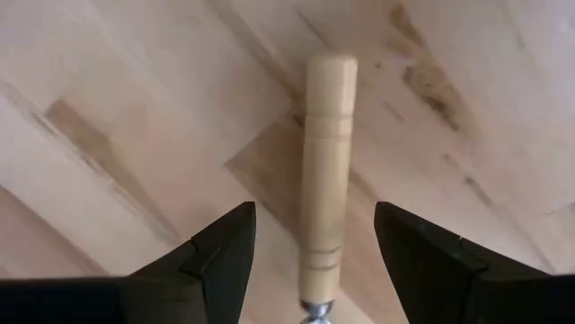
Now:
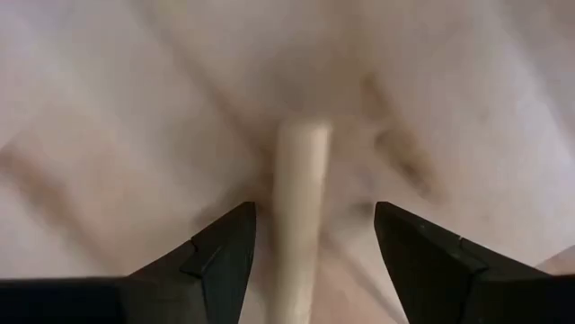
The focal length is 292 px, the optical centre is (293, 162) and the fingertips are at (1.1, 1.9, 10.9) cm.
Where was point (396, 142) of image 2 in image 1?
[425, 77]
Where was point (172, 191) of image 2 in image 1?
[209, 135]
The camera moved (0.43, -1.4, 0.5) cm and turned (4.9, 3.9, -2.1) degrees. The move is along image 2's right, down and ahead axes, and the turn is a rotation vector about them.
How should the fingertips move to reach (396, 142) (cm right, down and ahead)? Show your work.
In image 1: (425, 77)
Lens distortion: small
Corrected for the turn = (425, 77) rotated by (-4.9, -3.9, 2.1) degrees = (402, 110)
Shift in y = 110 − 142 = -32 px
Pixels from centre = 110 − 162 = -52 px
Depth = (focal length × move down − pixels from centre × move ahead) ÷ shift = (292 × (-1.4) − (-52) × 0.5) ÷ (-32) = (-408.8 − (-26)) ÷ (-32) = -382.8 ÷ (-32) = 12.0 cm
Right of the camera = (x − centre x) × depth ÷ focal length = (396 − 293) × 12.0 ÷ 292 = 4.2 cm
Down from the camera = (y − centre y) × depth ÷ focal length = (142 − 162) × 12.0 ÷ 292 = -0.8 cm
Offset = (right, down, depth) − fingertips = (4.2, -0.8, 12.0) − (1.1, 1.9, 10.9) = (3.1, -2.7, 1.1) cm
Would closing now pinch that exact spot? no
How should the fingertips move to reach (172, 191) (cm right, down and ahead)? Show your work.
In image 1: (209, 135)
Lens distortion: small
Corrected for the turn = (209, 135) rotated by (-4.9, -3.9, 2.1) degrees = (188, 156)
Shift in y = 156 − 191 = -35 px
Pixels from centre = 156 − 162 = -6 px
Depth = (focal length × move down − pixels from centre × move ahead) ÷ shift = (292 × (-1.4) − (-6) × 0.5) ÷ (-35) = (-408.8 − (-3)) ÷ (-35) = -405.8 ÷ (-35) = 11.6 cm
Right of the camera = (x − centre x) × depth ÷ focal length = (172 − 293) × 11.6 ÷ 292 = -4.8 cm
Down from the camera = (y − centre y) × depth ÷ focal length = (191 − 162) × 11.6 ÷ 292 = 1.2 cm
Offset = (right, down, depth) − fingertips = (-4.8, 1.2, 11.6) − (1.1, 1.9, 10.9) = (-5.9, -0.7, 0.7) cm
Would closing now pinch that exact spot? no
